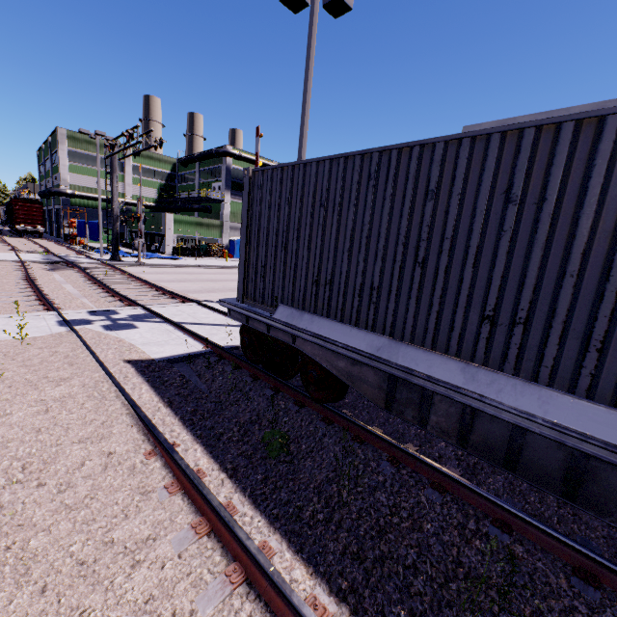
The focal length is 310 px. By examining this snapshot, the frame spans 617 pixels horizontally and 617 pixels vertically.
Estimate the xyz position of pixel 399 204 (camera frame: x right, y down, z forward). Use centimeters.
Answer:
(114, -129, 384)

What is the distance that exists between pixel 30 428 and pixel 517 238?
247 inches

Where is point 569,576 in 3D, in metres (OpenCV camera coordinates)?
(2.44, 2.50, 2.89)

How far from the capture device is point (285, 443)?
4344 millimetres

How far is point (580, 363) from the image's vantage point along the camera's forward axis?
271 centimetres

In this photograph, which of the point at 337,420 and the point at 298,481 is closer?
the point at 298,481

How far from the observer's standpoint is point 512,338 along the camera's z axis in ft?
10.0

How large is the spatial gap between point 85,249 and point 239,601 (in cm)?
4059

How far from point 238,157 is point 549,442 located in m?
46.1

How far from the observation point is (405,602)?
2.59 meters

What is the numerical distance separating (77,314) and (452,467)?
10742 millimetres

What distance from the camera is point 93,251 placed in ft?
104

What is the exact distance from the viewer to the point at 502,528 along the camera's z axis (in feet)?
10.7

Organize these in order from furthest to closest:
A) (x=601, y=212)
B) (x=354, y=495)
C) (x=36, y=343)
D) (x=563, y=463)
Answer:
(x=36, y=343)
(x=354, y=495)
(x=563, y=463)
(x=601, y=212)

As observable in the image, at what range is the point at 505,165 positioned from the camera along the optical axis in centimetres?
303

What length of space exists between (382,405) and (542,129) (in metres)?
3.39

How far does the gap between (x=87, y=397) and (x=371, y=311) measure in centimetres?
467

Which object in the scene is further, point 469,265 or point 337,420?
point 337,420

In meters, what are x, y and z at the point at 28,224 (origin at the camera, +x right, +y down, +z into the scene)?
(-37.62, -11.33, 41.44)

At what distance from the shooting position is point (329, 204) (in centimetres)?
464

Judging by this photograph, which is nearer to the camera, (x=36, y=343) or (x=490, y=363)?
(x=490, y=363)

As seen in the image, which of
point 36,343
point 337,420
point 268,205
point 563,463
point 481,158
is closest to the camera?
point 563,463

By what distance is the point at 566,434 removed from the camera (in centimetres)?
265
